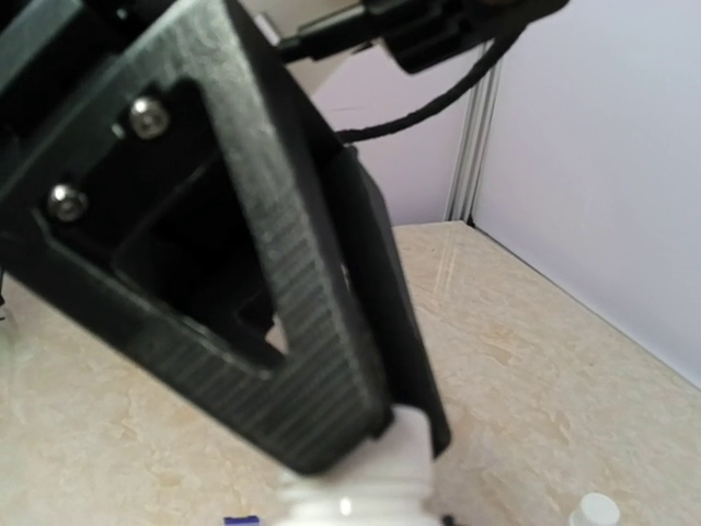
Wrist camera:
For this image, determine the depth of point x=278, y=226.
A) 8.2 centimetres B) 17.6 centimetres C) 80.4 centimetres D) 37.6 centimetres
A
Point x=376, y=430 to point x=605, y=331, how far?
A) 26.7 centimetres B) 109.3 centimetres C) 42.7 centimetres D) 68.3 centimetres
D
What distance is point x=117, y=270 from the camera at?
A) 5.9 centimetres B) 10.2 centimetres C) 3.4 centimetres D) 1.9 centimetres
B
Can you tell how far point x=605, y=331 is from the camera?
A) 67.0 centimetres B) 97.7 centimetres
A
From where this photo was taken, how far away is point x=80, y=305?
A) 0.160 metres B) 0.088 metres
B
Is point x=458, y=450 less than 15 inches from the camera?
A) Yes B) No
B
